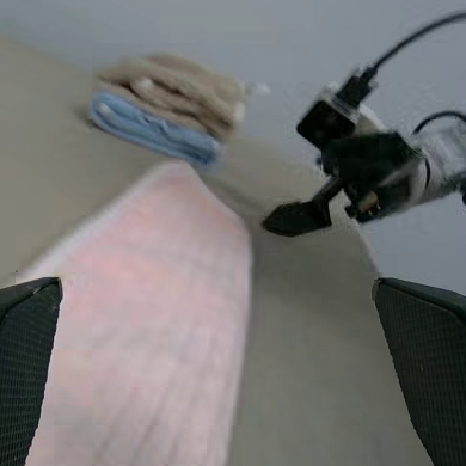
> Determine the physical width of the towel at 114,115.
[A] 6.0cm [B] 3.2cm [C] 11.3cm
B
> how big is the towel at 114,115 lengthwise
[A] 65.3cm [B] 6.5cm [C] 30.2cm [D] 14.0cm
D
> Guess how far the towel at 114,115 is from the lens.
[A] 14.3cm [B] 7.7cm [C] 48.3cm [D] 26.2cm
C
